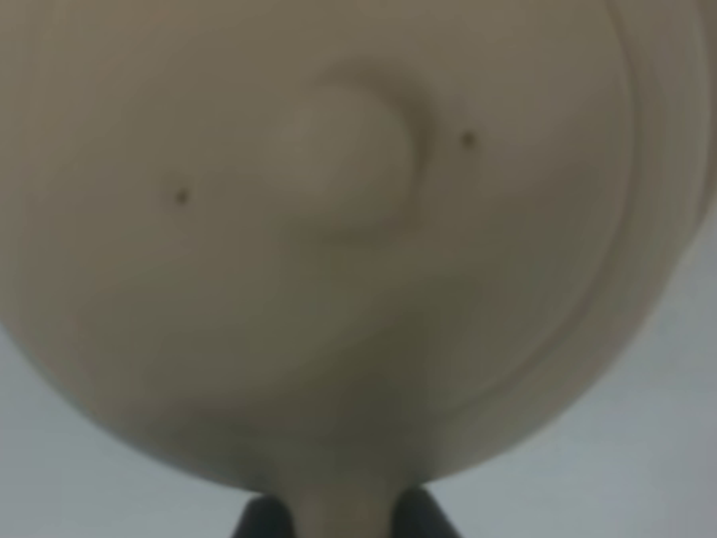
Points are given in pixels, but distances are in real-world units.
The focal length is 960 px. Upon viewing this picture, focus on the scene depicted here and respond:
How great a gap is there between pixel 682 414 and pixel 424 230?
0.07 meters

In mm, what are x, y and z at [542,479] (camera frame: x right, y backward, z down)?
(35, -183, 40)

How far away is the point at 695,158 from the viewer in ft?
0.52

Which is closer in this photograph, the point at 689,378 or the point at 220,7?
the point at 220,7

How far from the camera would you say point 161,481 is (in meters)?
0.18

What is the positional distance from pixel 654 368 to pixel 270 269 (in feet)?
0.24

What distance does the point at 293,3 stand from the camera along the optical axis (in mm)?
137

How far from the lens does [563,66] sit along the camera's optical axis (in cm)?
14.4

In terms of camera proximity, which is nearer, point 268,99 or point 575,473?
point 268,99

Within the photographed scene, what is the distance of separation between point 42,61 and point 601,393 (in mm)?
111

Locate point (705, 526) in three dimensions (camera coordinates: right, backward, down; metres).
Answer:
(0.066, -0.188, 0.049)

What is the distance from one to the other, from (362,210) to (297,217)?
0.39 inches

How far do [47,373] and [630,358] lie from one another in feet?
0.34

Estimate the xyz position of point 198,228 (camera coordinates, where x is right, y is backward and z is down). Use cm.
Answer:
(-2.5, -14.7, -0.6)

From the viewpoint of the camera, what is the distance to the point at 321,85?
0.14m

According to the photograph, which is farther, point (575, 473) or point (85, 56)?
point (575, 473)

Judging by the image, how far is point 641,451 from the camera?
7.16 inches

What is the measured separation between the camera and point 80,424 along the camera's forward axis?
0.570 ft

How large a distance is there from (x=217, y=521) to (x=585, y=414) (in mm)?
72

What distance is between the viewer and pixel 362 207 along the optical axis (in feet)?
0.48

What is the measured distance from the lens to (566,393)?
0.17 metres
